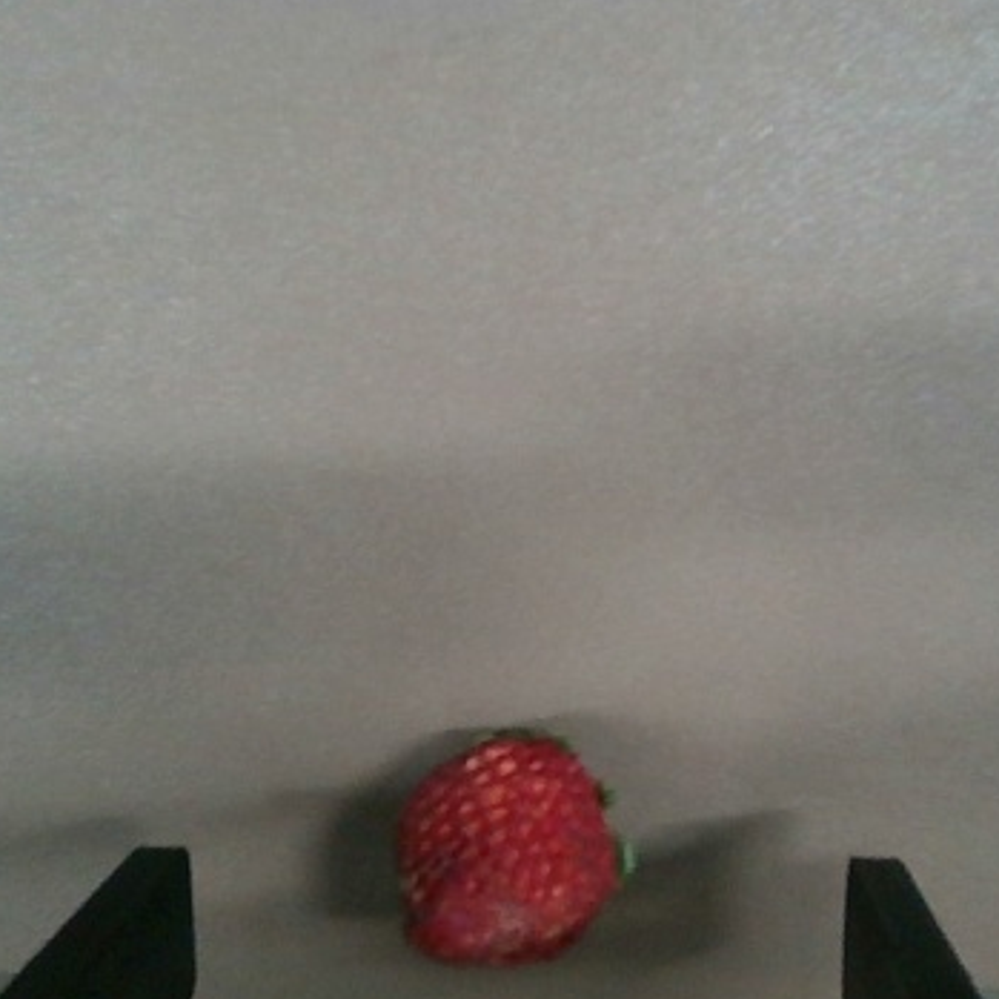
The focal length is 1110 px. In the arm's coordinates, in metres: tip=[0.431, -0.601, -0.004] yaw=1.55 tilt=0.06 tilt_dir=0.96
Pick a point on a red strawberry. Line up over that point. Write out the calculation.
Red strawberry: at (513, 860)
Going straight down, the gripper lands at: (520, 911)
Gap right in the picture ≈ 0.001 m
Gap up in the picture ≈ 0.020 m
Picture right, in the arm's axes = (cos(yaw), sin(yaw)) = (cos(1.55), sin(1.55)) = (0.021, 1.000)
Picture up, in the arm's axes = (-sin(yaw), cos(yaw)) = (-1.000, 0.021)
Move = gap right × picture right + gap up × picture up = 0.001 × (0.021, 1.000) + 0.020 × (-1.000, 0.021) = (-0.020, 0.001) m
New position = tip + move = (0.431, -0.601) + (-0.020, 0.001) = (0.411, -0.600) m
Length of the move = √((-0.020)² + 0.001²) = 0.02002 m
Lined up to begin with (within 0.02 m)? 0.02002 ≥ 0.02, so no
